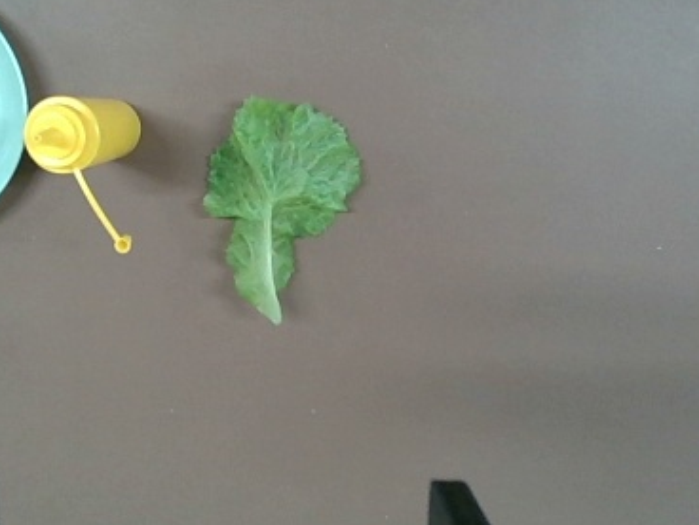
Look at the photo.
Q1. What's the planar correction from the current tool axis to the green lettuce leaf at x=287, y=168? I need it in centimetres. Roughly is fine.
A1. Move the gripper 3cm right and 6cm up.

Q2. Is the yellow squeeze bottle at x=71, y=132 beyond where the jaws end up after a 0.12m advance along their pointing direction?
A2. Yep.

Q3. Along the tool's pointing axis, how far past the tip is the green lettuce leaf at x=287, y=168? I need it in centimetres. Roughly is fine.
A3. About 42cm.

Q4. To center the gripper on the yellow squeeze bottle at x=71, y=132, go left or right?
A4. Confirmed: left.

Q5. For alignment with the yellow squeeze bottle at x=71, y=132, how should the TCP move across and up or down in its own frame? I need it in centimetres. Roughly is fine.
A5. Go 10cm left and 9cm up.

